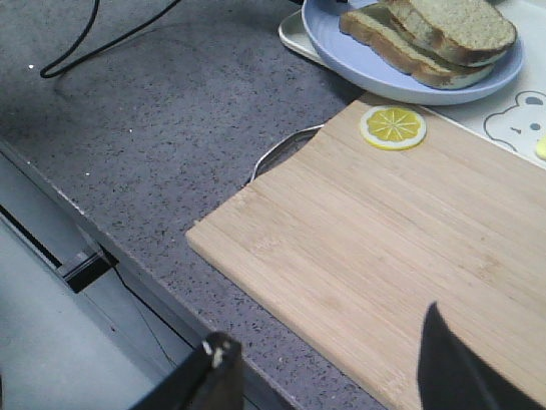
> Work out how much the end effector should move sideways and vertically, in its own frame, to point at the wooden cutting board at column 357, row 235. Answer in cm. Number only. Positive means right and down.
(2, 6)
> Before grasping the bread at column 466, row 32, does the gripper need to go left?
no
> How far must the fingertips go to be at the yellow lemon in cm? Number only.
35
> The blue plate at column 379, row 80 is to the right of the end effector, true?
yes
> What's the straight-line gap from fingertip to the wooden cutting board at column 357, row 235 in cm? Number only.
25
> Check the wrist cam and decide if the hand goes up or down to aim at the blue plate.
up
